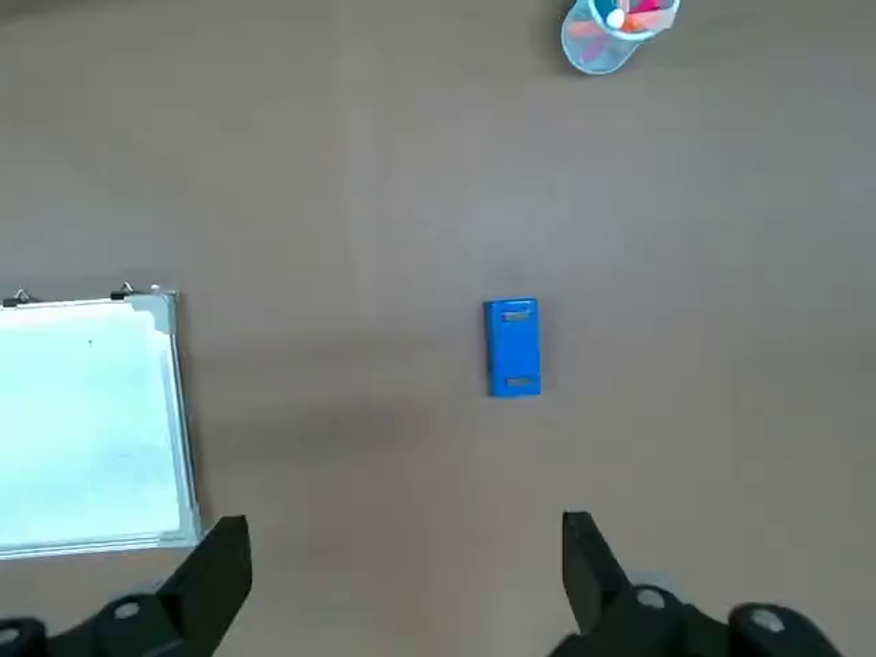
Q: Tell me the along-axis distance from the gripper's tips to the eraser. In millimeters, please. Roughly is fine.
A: Along where the gripper points, the separation between its tips and the eraser is 426 mm.
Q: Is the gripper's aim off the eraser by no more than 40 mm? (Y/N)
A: N
